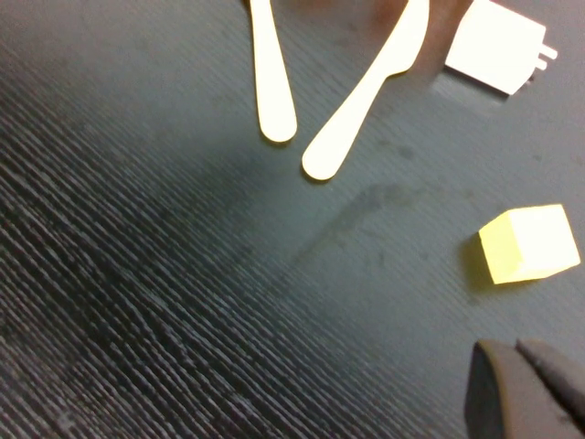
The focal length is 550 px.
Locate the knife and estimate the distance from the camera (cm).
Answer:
(366,91), 37.0 cm

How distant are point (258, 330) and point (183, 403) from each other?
5.4 cm

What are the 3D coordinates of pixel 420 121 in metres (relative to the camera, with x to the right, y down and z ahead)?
(0.087, -0.074, 0.371)

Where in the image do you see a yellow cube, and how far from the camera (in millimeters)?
(530, 242), 313 millimeters

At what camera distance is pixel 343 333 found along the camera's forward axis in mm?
313

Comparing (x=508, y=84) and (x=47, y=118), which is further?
(x=508, y=84)

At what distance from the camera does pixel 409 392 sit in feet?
1.01

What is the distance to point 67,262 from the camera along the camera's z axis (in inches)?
11.73

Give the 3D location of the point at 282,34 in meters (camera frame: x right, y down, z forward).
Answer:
(-0.005, -0.133, 0.374)

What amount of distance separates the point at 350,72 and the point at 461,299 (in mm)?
165

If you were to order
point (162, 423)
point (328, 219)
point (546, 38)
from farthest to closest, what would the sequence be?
point (546, 38), point (328, 219), point (162, 423)

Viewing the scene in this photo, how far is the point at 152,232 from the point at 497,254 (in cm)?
20.3

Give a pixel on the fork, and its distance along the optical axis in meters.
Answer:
(271, 73), 0.360 meters

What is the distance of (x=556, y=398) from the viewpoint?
92mm

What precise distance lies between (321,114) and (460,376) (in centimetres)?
18.0

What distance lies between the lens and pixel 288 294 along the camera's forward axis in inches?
12.38

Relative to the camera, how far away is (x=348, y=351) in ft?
1.02

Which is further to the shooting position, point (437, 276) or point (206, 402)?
point (437, 276)

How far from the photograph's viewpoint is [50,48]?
338 mm

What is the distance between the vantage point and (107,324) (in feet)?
0.95
